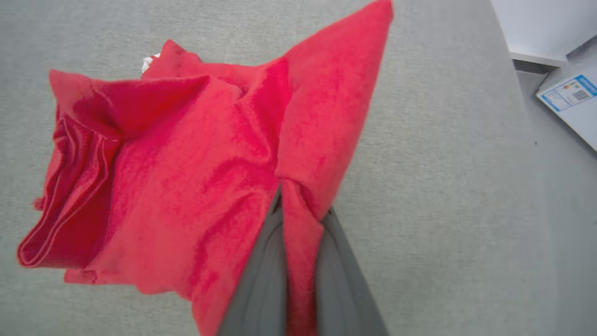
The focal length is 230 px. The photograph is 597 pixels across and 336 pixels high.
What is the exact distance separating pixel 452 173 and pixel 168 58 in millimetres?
273

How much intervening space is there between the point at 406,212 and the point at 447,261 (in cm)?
5.3

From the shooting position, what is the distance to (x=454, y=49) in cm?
24.4

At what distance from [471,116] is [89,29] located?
382mm

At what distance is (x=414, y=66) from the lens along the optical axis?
228 mm

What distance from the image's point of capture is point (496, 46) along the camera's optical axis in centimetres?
26.3

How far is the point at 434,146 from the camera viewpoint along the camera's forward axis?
0.207 meters

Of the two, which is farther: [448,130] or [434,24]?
[434,24]

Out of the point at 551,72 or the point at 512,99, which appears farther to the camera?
the point at 551,72

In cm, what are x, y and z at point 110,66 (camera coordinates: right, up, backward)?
(-16.7, 8.8, -19.7)

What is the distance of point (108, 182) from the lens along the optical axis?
0.167m

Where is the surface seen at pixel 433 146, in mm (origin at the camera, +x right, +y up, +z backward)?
(124, 17, -207)

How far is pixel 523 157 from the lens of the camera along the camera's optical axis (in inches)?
8.57

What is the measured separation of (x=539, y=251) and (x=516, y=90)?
6.73 inches

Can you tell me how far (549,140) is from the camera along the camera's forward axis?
0.618 metres

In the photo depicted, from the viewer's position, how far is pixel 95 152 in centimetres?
16.5

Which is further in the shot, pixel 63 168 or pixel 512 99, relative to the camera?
pixel 512 99
